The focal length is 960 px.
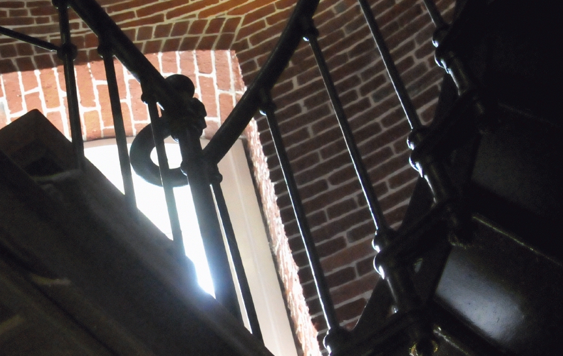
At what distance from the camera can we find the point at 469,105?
2.37 metres

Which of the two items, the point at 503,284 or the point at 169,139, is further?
the point at 169,139

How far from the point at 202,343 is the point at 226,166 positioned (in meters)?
4.21

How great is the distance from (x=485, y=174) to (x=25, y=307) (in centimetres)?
124

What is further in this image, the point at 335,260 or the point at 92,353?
the point at 335,260

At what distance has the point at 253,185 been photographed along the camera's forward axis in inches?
243

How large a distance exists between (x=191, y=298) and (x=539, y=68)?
3.34 ft

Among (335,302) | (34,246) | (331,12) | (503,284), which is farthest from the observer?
(331,12)

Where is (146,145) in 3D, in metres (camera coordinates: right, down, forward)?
(-0.39, -0.09, 2.78)

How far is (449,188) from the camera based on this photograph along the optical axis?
2.41 m

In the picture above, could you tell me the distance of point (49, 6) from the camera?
651 cm

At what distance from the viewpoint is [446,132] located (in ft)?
8.07

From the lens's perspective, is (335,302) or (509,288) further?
(335,302)

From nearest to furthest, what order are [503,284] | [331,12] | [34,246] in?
[34,246]
[503,284]
[331,12]

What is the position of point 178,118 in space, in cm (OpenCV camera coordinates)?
(-30, -18, 282)

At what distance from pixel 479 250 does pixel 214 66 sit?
4.01 metres

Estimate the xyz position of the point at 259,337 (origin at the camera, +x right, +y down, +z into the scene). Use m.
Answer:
(-0.05, 0.38, 2.32)

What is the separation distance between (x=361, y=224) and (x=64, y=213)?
11.2ft

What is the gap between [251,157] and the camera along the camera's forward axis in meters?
6.29

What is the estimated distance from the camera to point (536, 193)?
2504 millimetres

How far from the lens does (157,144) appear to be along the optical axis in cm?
275

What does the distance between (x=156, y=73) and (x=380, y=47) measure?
686 millimetres

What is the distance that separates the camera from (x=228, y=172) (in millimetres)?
6217
